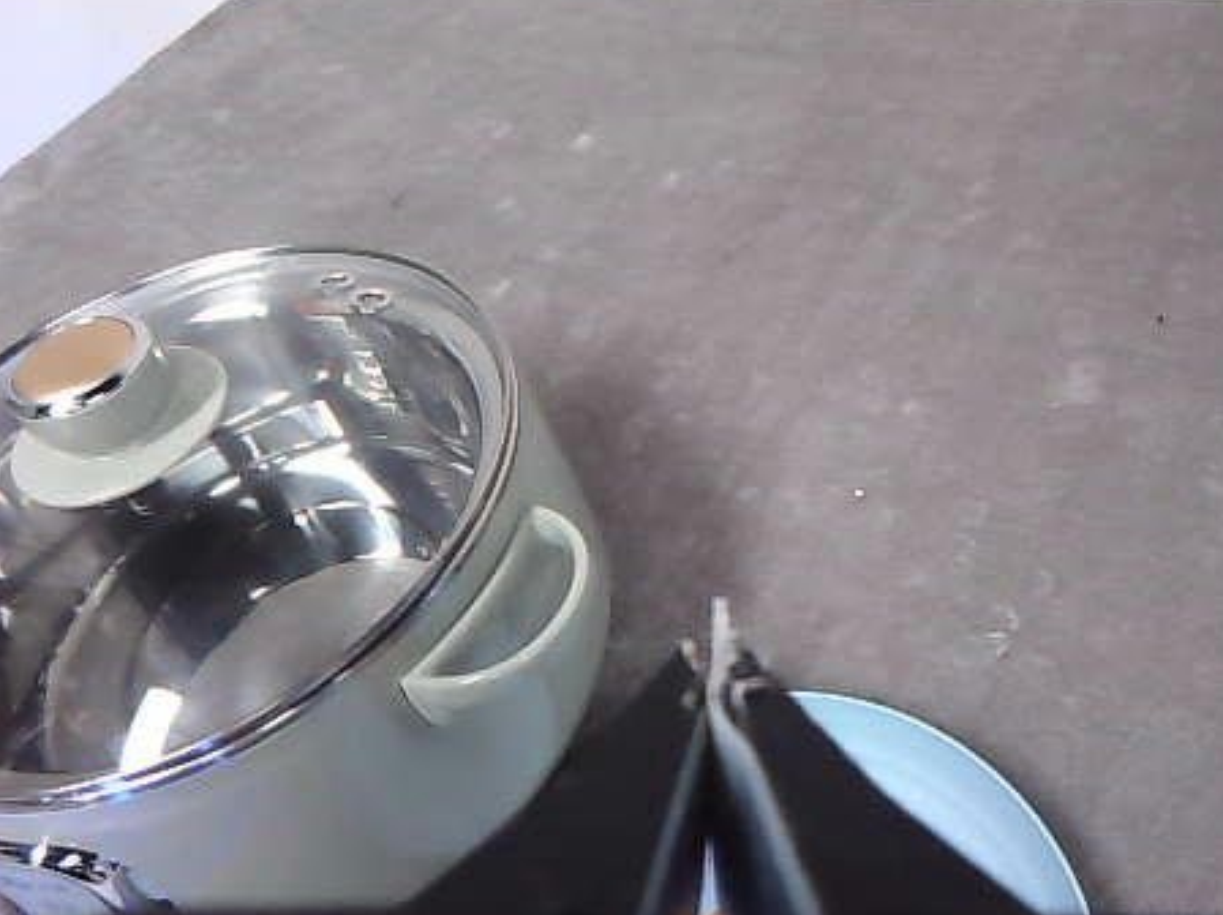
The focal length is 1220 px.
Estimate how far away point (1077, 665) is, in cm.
44.9
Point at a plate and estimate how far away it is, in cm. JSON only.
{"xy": [965, 810], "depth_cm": 40.7}
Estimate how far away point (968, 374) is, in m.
0.56
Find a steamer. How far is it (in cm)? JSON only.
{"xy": [475, 703], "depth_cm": 37.6}
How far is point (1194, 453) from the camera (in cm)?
50.3
